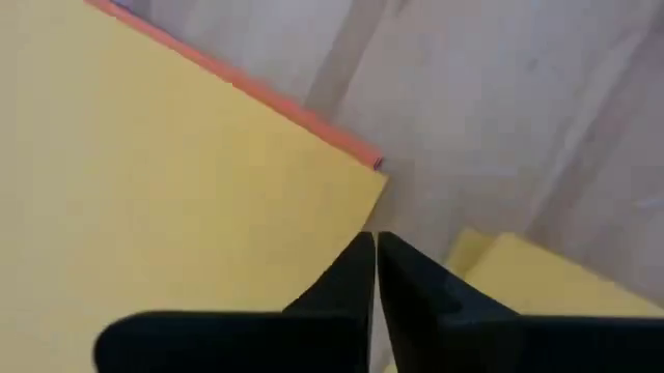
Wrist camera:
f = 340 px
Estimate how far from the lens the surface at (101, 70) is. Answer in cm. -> 16.9 cm
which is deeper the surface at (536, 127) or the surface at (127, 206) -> the surface at (127, 206)
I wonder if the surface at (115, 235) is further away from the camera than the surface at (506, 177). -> yes
